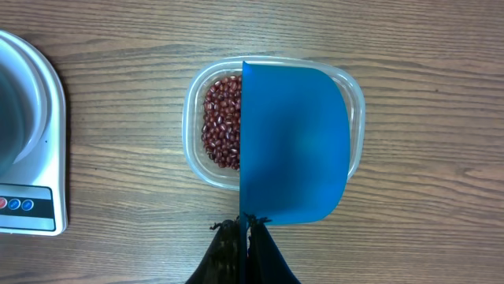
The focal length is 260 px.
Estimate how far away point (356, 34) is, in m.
0.288
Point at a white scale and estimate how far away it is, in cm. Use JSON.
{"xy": [32, 181], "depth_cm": 27.8}
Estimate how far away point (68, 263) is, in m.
0.312
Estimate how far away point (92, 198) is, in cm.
30.3
